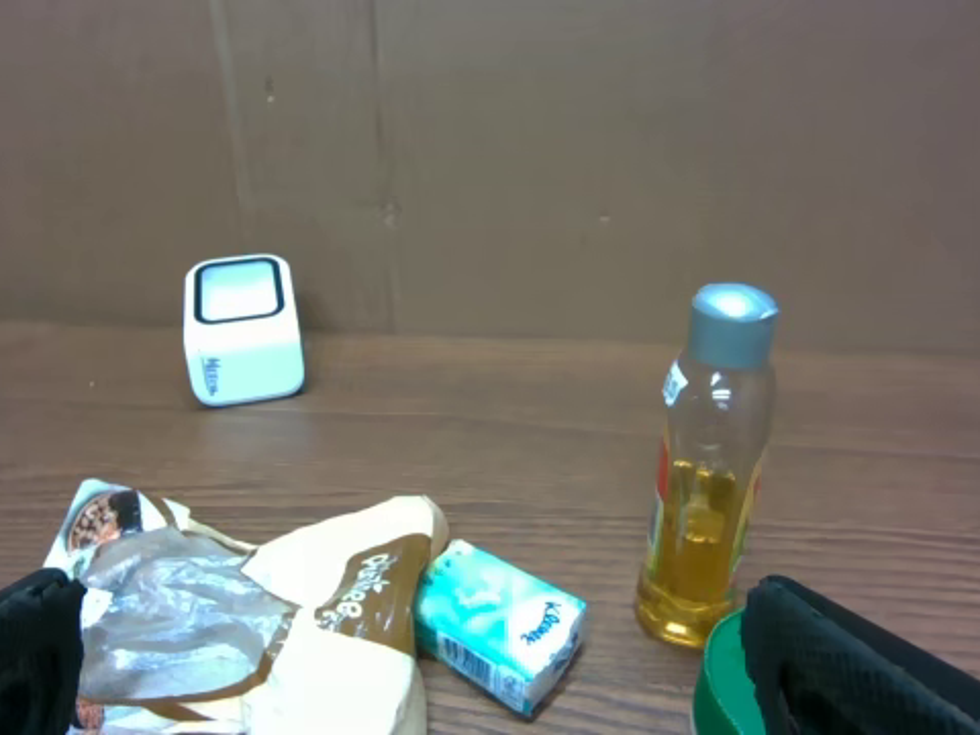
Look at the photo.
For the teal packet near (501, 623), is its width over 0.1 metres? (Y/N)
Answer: N
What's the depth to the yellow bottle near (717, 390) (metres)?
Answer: It's roughly 0.261 metres from the lens.
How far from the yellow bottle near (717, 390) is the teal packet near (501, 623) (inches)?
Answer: Looks like 5.4 inches.
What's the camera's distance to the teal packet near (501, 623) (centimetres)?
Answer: 29.3 centimetres, roughly.
